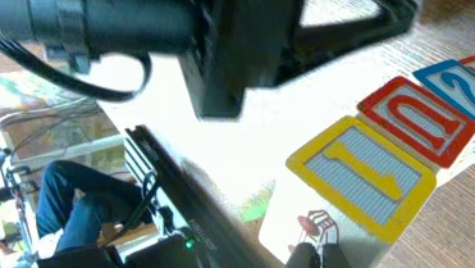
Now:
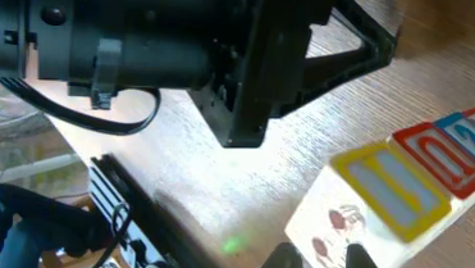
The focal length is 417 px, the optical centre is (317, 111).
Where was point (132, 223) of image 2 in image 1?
[160, 190]
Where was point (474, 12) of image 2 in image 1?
out of view
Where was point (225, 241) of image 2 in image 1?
[245, 208]
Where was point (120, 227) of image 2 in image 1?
[149, 192]
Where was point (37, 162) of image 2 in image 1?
[97, 140]
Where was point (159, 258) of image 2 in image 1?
[184, 224]
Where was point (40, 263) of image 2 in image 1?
[100, 233]
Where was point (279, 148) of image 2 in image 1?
[290, 110]
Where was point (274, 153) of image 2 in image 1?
[285, 115]
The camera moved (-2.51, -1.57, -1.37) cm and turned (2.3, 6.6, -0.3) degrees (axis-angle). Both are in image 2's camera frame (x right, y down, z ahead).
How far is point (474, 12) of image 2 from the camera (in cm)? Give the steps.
Same point in image 1: out of view, so can't triangulate
Depth ~ 19.5 cm
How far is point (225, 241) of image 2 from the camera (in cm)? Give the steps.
Same point in image 1: (245, 208)
Lens distortion: small
With the camera's turn undone = (245, 208) rotated by (-2.3, -6.6, 0.3) degrees = (193, 228)
Parallax in x = 193 - 225 = -32 px
Pixels from centre = 193 - 317 = -124 px
Depth = (focal length * move right - pixels from centre * move ahead) / parallax = (417 * (-2.51) - (-124) * (-1.37)) / (-32) = (-1046.67 - 169.88) / (-32) = -1216.55 / (-32) = 38.0 cm
